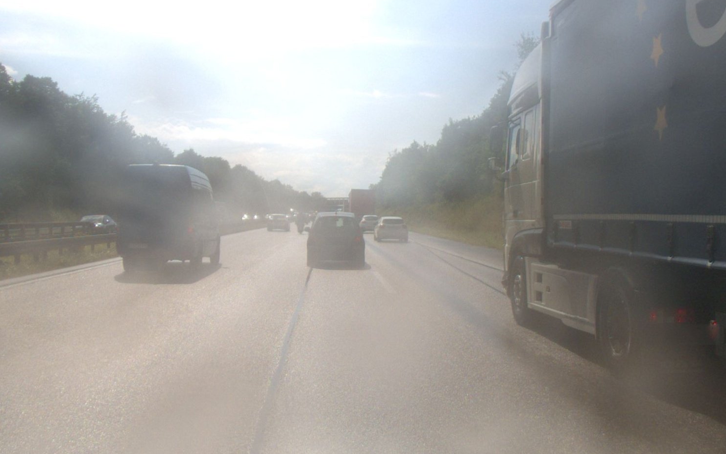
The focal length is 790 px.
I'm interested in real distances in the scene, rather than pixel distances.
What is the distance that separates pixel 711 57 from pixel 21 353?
7.12 m

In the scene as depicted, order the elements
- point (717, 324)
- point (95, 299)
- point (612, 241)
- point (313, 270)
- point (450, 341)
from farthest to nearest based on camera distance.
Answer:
point (313, 270) > point (95, 299) > point (450, 341) > point (612, 241) > point (717, 324)

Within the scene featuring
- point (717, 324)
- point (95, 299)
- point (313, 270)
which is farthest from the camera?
point (313, 270)

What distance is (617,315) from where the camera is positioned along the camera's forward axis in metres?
8.03

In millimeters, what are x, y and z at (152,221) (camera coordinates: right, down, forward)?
(-4986, -131, 18598)

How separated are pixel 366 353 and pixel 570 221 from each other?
2742 mm

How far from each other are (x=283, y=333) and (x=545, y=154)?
4036mm

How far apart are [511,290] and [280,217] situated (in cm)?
5771

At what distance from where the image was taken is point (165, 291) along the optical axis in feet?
49.4

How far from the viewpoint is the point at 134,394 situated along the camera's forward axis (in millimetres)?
6672

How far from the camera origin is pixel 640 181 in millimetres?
7109

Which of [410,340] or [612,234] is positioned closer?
[612,234]

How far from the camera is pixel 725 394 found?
672 centimetres

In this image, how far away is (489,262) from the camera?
25674 millimetres

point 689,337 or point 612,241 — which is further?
point 612,241

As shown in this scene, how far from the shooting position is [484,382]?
730 centimetres

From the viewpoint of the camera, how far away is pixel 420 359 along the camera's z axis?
838 cm

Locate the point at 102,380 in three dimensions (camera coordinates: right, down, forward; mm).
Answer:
(-2380, 1336, 7205)

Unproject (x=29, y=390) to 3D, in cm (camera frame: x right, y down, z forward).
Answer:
(-280, 131, 660)

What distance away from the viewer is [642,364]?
7.01 metres

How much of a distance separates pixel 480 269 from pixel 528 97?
11.4m

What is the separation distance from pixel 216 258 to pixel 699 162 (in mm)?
18739

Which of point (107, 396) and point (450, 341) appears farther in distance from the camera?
point (450, 341)
